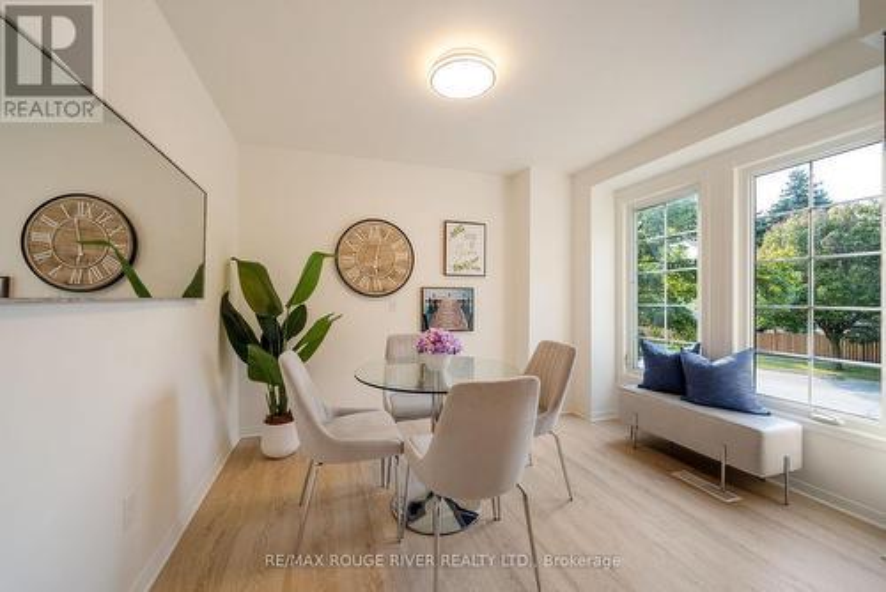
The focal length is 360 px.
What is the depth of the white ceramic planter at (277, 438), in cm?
264.3
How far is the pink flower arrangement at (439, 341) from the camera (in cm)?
213.9
